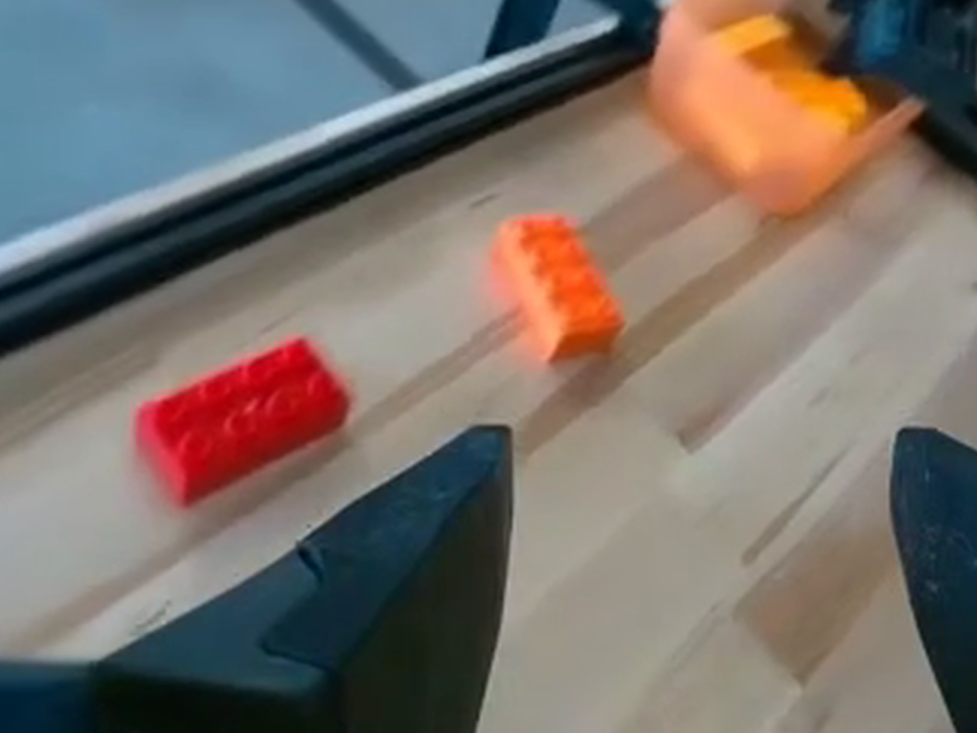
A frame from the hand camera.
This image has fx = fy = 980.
Q: If this photo were flipped vertically, which side of the red block located at (257, 408) would the orange block located at (541, 254) appear on, left or right?
A: right
Q: Suppose the image is mirrored so that its top and bottom trade places. Is the red block located at (257, 408) then on the left or right side?
A: left
